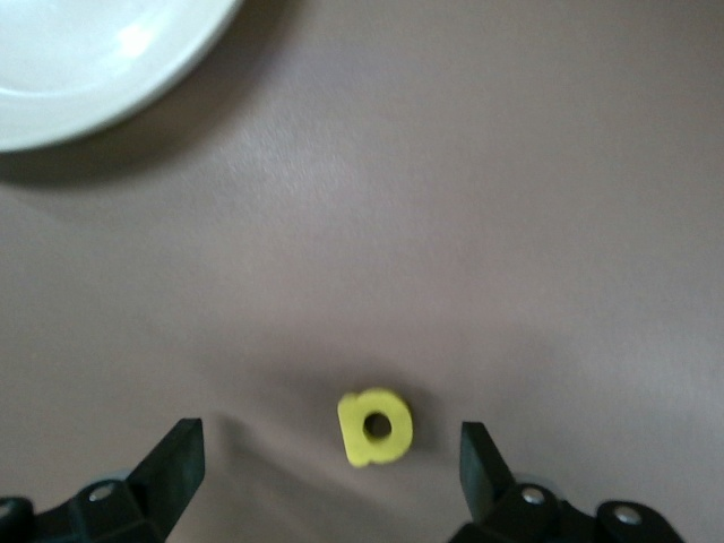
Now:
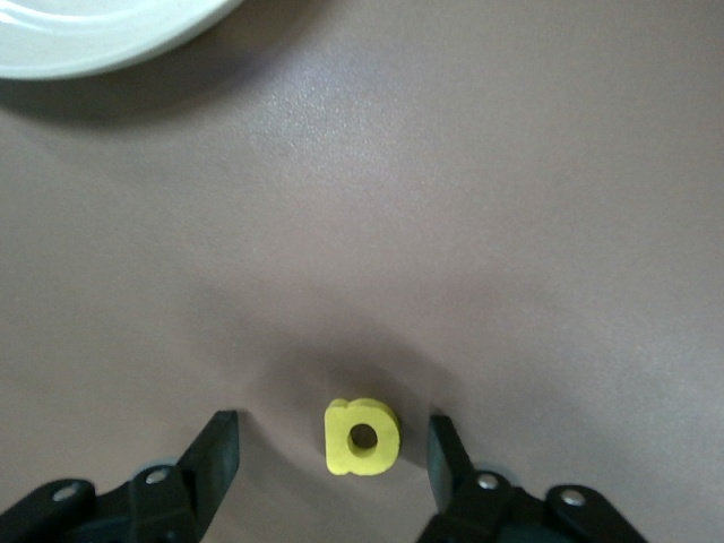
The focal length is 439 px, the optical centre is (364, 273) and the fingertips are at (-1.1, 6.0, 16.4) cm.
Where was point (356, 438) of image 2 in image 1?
[371, 427]
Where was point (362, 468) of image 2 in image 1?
[381, 456]
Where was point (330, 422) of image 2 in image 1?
[344, 414]
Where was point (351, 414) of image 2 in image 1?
[362, 404]
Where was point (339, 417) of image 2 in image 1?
[352, 409]
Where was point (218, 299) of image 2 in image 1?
[218, 323]
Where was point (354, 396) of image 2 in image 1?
[364, 387]
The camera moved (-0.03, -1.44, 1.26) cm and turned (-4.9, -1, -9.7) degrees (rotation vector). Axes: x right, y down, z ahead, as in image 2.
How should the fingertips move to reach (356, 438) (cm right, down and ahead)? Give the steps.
Same point in image 1: (371, 427)
Lens distortion: small
With the camera's turn undone = (371, 427) rotated by (4.9, 1, 9.7) degrees = (356, 386)
Disparity in y = 386 - 438 = -52 px
Pixels from centre = 386 - 273 = 113 px
Depth = (focal length * move down - pixels from centre * move ahead) / disparity = (439 * (-1.44) - 113 * 1.26) / (-52) = (-632.16 - 142.38) / (-52) = -774.54 / (-52) = 14.9 cm
Right of the camera = (x - centre x) * depth / focal length = (356 - 364) * 14.9 / 439 = -0.3 cm
Down from the camera = (y - centre y) * depth / focal length = (438 - 273) * 14.9 / 439 = 5.6 cm
From the fingertips = (right, down, depth) - fingertips = (-0.3, 5.6, 14.9) - (-1.1, 6.0, 16.4) = (0.8, -0.4, -1.5) cm
Between the fingers? yes
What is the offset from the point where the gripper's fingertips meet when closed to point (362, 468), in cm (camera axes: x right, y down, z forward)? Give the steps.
Same point in image 1: (381, 456)
Lens distortion: small
With the camera's turn undone = (381, 456) rotated by (4.9, 1, 9.7) degrees = (361, 414)
Disparity in y = 414 - 468 = -54 px
Pixels from centre = 414 - 273 = 141 px
Depth = (focal length * move down - pixels from centre * move ahead) / disparity = (439 * (-1.44) - 141 * 1.26) / (-54) = (-632.16 - 177.66) / (-54) = -809.82 / (-54) = 15.0 cm
Right of the camera = (x - centre x) * depth / focal length = (362 - 364) * 15.0 / 439 = -0.1 cm
Down from the camera = (y - centre y) * depth / focal length = (468 - 273) * 15.0 / 439 = 6.7 cm
From the fingertips = (right, down, depth) - fingertips = (-0.1, 6.7, 15.0) - (-1.1, 6.0, 16.4) = (1.0, 0.7, -1.4) cm
Between the fingers? yes
